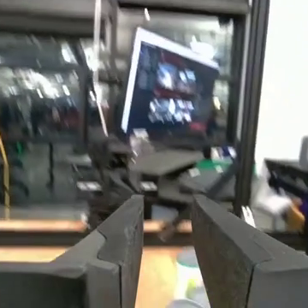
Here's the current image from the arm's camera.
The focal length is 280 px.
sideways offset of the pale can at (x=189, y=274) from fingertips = 7.6cm right
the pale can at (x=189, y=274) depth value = 49.0cm
